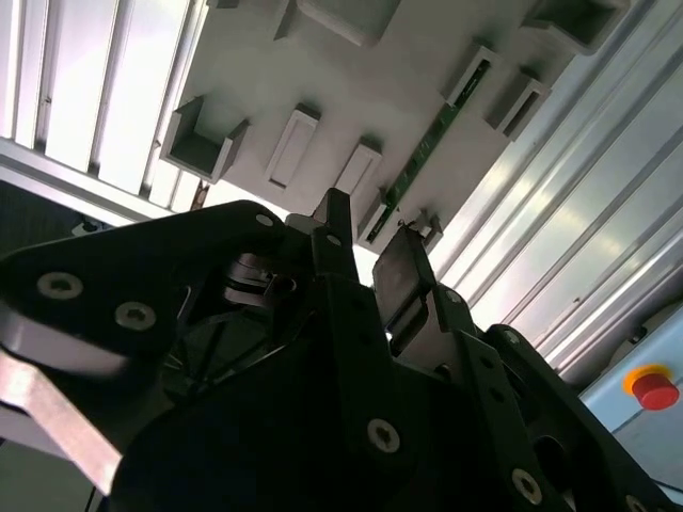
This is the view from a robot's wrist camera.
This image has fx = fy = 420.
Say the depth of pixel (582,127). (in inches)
About 11.1 in
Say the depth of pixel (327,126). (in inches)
About 11.1 in
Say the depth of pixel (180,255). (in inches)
About 3.3 in
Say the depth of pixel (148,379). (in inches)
About 2.6 in
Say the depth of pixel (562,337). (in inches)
About 14.9 in
